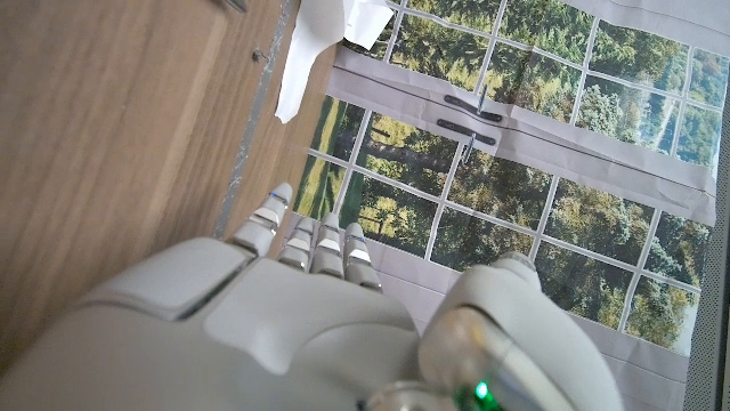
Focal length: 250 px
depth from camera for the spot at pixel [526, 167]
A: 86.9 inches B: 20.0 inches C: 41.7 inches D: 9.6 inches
B

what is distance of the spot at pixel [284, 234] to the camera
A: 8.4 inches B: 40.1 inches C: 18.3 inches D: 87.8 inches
C

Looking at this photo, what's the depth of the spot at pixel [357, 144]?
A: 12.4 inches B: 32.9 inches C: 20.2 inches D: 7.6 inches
C

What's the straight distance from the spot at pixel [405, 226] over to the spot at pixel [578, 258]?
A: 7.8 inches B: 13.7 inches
B

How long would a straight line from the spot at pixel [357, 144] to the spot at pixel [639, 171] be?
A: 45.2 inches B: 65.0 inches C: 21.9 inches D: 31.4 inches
C

